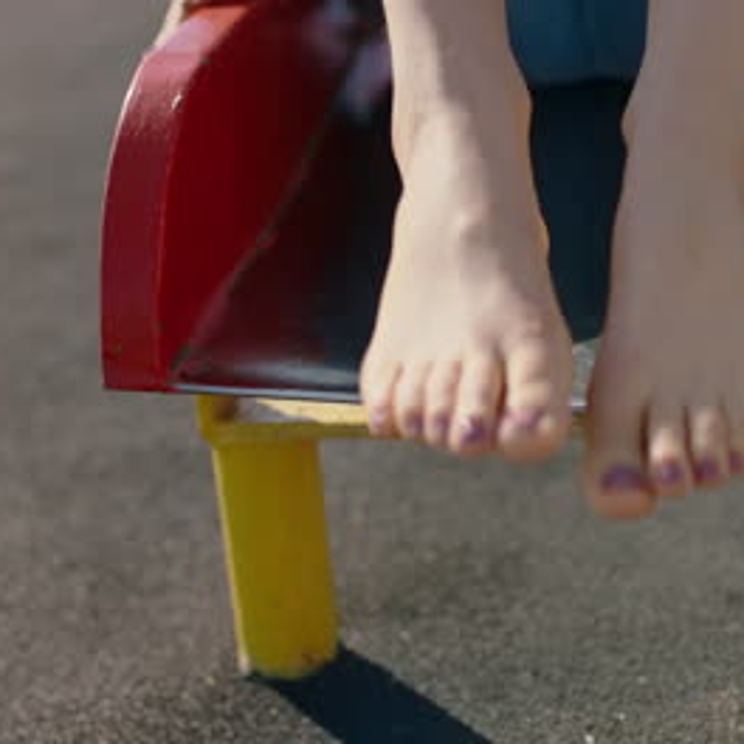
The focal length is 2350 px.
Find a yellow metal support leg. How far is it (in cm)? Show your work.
Location: (274, 550)
Endpoints: (215, 401), (294, 677)
Size in the image = sqrt((294 - 215)^2 + (677 - 401)^2) = 287 px
Real size ≈ 13.8 cm
Depth = focal length * real size / size in the image = 2350 * 13.8 / 287 = 113.0 cm
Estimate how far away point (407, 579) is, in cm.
125.3
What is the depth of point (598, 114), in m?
1.23
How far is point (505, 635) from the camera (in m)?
1.20
